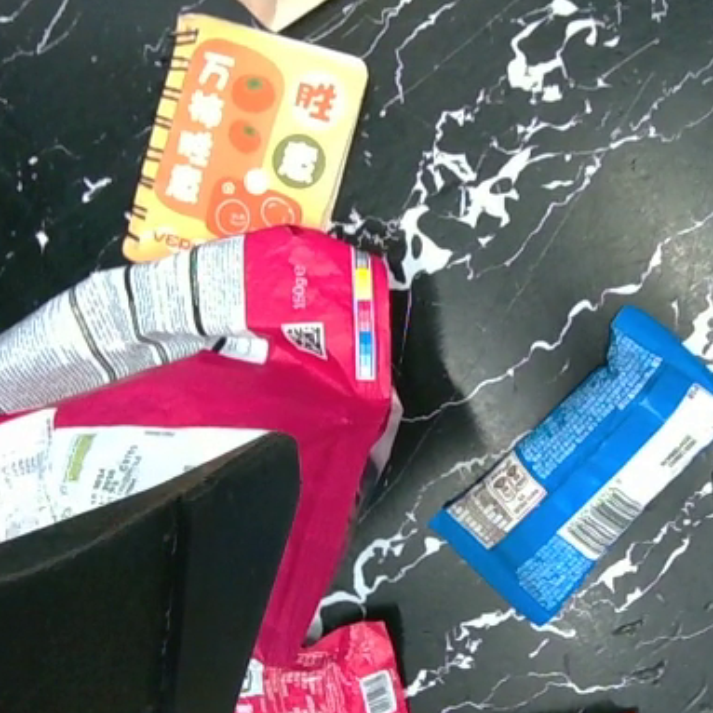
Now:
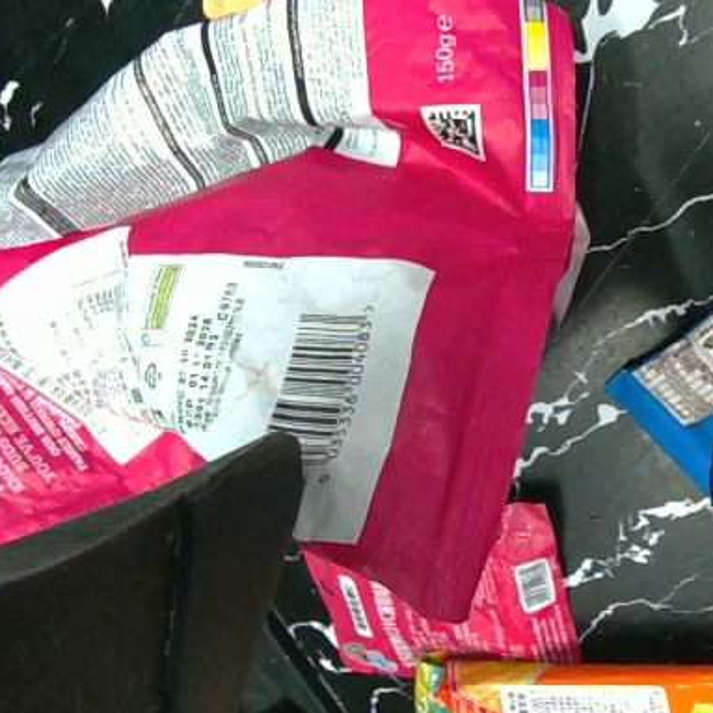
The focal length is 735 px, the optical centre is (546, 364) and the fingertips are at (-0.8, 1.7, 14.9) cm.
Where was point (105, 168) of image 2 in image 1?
[36, 366]
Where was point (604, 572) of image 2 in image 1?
[436, 680]
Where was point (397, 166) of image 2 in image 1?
[265, 363]
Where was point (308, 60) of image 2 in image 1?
[202, 294]
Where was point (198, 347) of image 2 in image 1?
[103, 491]
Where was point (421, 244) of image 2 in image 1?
[279, 417]
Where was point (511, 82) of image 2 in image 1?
[344, 308]
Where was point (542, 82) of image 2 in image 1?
[367, 307]
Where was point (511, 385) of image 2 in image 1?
[337, 513]
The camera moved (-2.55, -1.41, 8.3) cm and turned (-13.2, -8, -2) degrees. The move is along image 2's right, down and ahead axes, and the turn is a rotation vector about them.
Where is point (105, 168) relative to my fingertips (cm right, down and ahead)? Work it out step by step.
Match in image 1: (36, 366)
Lens distortion: small
With the camera's turn undone = (36, 366) rotated by (13.2, 8, 2) degrees = (167, 185)
Parallax in x = 167 - 105 = 62 px
Pixels from centre = 167 - 546 = -379 px
Depth = (focal length * move right - pixels from centre * move ahead) / parallax = (735 * (-2.55) - (-379) * 8.3) / 62 = (-1874.25 - (-3145.7)) / 62 = 1271.45 / 62 = 20.5 cm
Right of the camera ~ -12.4 cm
Down from the camera ~ -5.6 cm
Offset = (right, down, depth) - fingertips = (-12.4, -5.6, 20.5) - (-0.8, 1.7, 14.9) = (-11.6, -7.3, 5.6) cm
Is that point where the fingertips would close? no
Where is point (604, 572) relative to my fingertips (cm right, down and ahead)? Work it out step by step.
Match in image 1: (436, 680)
Lens distortion: small
With the camera's turn undone = (436, 680) rotated by (13.2, 8, 2) degrees = (536, 490)
Parallax in y = 490 - 572 = -82 px
Pixels from centre = 490 - 364 = 126 px
Depth = (focal length * move down - pixels from centre * move ahead) / parallax = (735 * (-1.41) - 126 * 8.3) / (-82) = (-1036.35 - 1045.8) / (-82) = -2082.15 / (-82) = 25.4 cm
Right of the camera = (x - centre x) * depth / focal length = (604 - 546) * 25.4 / 735 = 2.0 cm
Down from the camera = (y - centre y) * depth / focal length = (572 - 364) * 25.4 / 735 = 7.2 cm
Offset = (right, down, depth) - fingertips = (2.0, 7.2, 25.4) - (-0.8, 1.7, 14.9) = (2.8, 5.5, 10.5) cm
Is that point where the fingertips would close? no
